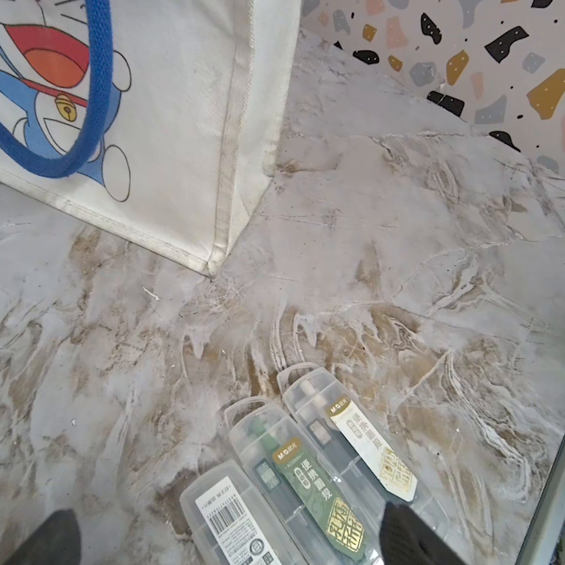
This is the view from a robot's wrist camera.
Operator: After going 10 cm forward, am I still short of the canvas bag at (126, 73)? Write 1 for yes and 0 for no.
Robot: 1
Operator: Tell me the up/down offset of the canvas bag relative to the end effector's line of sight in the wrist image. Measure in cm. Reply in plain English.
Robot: Approximately 9.8 cm up.
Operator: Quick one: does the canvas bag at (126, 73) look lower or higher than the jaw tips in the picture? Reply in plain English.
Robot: The canvas bag at (126, 73) is higher in the picture.
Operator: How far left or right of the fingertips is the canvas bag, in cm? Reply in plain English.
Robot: 6.7 cm to the left.
